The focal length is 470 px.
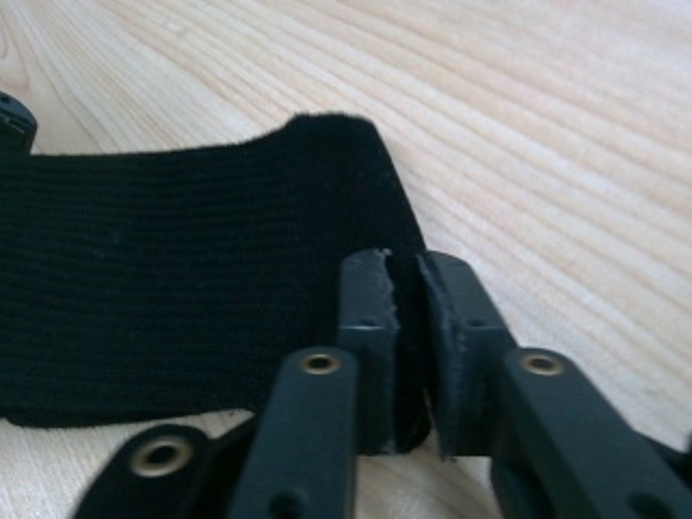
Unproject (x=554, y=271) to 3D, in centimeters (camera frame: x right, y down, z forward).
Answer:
(5.4, 0.3, 12.0)

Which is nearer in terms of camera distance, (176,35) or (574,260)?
(574,260)

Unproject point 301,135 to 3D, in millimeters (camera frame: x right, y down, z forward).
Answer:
(-12, -35, 133)

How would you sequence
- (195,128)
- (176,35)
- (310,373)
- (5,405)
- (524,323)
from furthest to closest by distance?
(176,35)
(195,128)
(524,323)
(5,405)
(310,373)

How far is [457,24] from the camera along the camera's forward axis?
0.186m

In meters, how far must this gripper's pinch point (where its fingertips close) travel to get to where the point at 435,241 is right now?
0.023

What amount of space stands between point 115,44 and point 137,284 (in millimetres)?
174

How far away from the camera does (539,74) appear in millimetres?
162

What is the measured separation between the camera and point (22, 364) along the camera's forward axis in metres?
0.096

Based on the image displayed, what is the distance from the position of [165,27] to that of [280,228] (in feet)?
0.565

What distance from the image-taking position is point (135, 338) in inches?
3.89

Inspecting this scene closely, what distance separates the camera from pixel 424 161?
0.489ft

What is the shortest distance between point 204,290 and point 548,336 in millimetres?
80

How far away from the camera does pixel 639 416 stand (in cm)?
9.8

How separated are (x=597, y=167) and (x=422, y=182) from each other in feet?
0.168

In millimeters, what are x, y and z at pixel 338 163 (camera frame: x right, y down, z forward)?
(-2, -26, 126)

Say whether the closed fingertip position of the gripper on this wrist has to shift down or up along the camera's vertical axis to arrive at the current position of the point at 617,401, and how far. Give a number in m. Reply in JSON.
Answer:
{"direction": "down", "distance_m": 0.024}

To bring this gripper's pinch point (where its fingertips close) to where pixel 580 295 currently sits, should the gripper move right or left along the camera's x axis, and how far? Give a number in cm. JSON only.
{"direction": "right", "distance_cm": 4.6}

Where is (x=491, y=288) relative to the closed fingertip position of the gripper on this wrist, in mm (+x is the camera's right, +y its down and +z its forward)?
(25, 1, 8)

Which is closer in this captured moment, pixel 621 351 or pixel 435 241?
pixel 621 351

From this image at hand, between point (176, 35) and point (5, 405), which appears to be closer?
point (5, 405)

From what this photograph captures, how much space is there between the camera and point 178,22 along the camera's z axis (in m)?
0.227

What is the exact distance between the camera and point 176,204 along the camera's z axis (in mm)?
122

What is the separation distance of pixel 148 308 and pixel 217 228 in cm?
2.5

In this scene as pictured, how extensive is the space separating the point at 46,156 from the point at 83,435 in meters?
0.078

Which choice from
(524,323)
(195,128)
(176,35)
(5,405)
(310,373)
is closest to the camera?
(310,373)

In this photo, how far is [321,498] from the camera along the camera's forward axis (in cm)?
4.8
